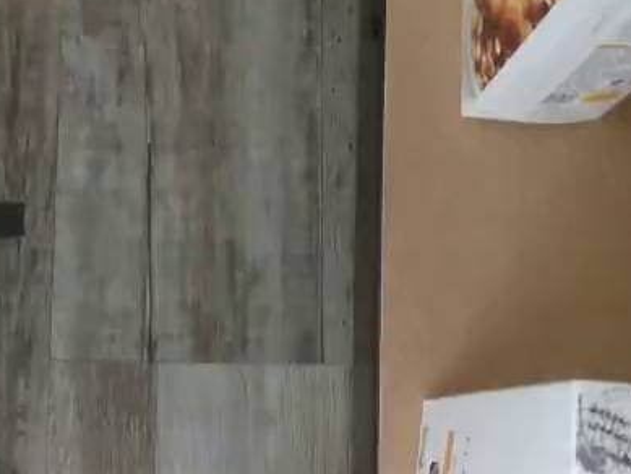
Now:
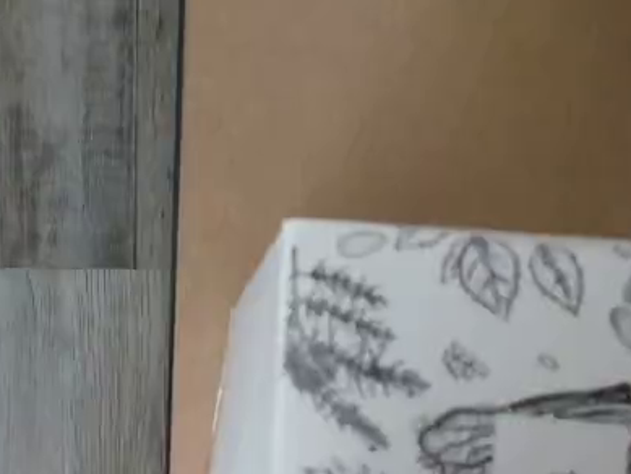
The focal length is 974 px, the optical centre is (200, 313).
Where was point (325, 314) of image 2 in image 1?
[598, 430]
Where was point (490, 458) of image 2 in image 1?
out of view
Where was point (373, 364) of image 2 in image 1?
[625, 456]
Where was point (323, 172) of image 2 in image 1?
[488, 300]
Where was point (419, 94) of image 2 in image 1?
[557, 243]
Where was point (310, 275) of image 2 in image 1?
[589, 409]
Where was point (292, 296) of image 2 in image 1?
[580, 420]
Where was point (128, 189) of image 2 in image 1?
[316, 302]
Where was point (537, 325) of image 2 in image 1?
out of view
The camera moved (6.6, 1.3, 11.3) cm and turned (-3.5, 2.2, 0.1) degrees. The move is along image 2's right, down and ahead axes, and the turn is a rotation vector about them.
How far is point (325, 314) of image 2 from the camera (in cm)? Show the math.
Match in image 1: (598, 430)
Lens distortion: small
Without the rotation = (598, 430) rotated by (3.5, -2.2, -0.1) degrees = (553, 368)
Parallax in x = 553 - 325 = 228 px
Pixels from centre = 553 - 200 = 353 px
Depth = (focal length * move right - pixels from centre * move ahead) / parallax = (974 * 6.6 - 353 * 11.3) / 228 = (6428.4 - 3988.9) / 228 = 2439.5 / 228 = 10.7 cm
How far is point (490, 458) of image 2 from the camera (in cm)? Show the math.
Match in image 1: out of view, so can't triangulate
Depth ≈ 10.9 cm
